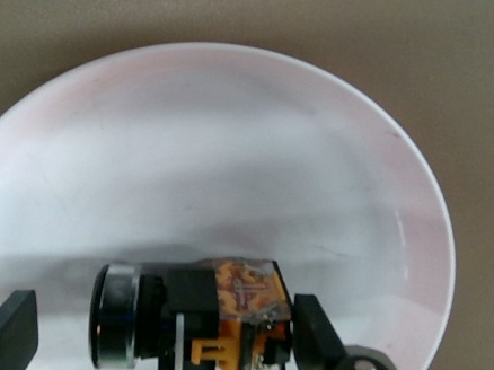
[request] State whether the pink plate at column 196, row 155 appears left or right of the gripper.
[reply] Right!
